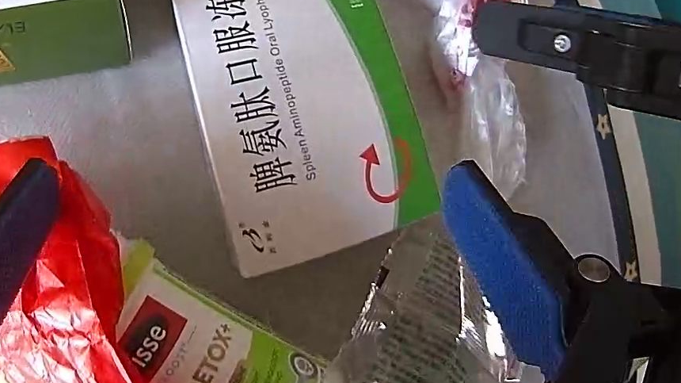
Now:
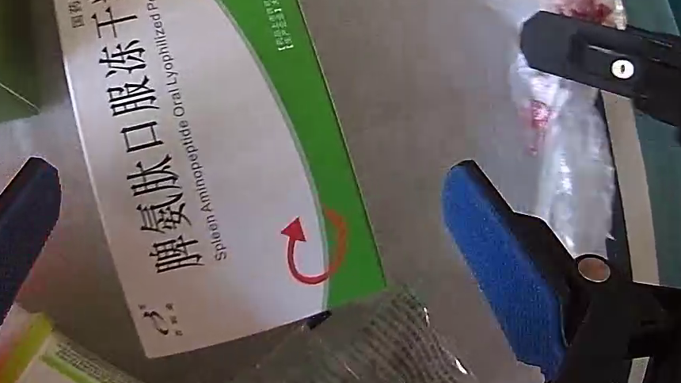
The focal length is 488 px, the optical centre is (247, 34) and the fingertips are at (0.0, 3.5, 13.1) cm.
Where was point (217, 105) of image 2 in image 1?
[306, 48]
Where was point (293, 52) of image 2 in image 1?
[363, 10]
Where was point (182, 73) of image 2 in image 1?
[277, 20]
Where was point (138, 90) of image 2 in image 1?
[240, 33]
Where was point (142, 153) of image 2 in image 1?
[245, 85]
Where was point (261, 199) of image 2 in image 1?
[343, 127]
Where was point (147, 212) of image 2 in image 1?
[248, 136]
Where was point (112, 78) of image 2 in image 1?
[217, 22]
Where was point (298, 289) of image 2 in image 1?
[375, 207]
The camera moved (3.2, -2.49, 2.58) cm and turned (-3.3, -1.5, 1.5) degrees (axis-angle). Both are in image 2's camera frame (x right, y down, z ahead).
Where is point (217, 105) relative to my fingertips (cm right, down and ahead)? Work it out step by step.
Same point in image 1: (306, 48)
Lens distortion: small
Corrected for the turn = (306, 48) rotated by (3.3, 1.5, -1.5) degrees = (319, 18)
Disparity in x = 319 - 217 = 102 px
Pixels from centre = 319 - 247 = 72 px
Depth = (focal length × move right - pixels from centre × move ahead) / disparity = (488 × 3.2 - 72 × 2.58) / 102 = (1561.6 - 185.76) / 102 = 1375.84 / 102 = 13.5 cm
Right of the camera = (x - centre x) × depth / focal length = (217 - 247) × 13.5 / 488 = -0.8 cm
Down from the camera = (y - centre y) × depth / focal length = (105 - 34) × 13.5 / 488 = 2.0 cm
Offset = (right, down, depth) - fingertips = (-0.8, 2.0, 13.5) - (0.0, 3.5, 13.1) = (-0.8, -1.5, 0.4) cm
Between the fingers? maybe
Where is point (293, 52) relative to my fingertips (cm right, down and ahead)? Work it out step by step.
Same point in image 1: (363, 10)
Lens distortion: small
Corrected for the turn = (363, 10) rotated by (3.3, 1.5, -1.5) degrees = (376, -22)
Disparity in x = 376 - 293 = 83 px
Pixels from centre = 376 - 247 = 129 px
Depth = (focal length × move right - pixels from centre × move ahead) / disparity = (488 × 3.2 - 129 × 2.58) / 83 = (1561.6 - 332.82) / 83 = 1228.78 / 83 = 14.8 cm
Right of the camera = (x - centre x) × depth / focal length = (293 - 247) × 14.8 / 488 = 1.4 cm
Down from the camera = (y - centre y) × depth / focal length = (52 - 34) × 14.8 / 488 = 0.5 cm
Offset = (right, down, depth) - fingertips = (1.4, 0.5, 14.8) - (0.0, 3.5, 13.1) = (1.4, -3.0, 1.7) cm
Between the fingers? no
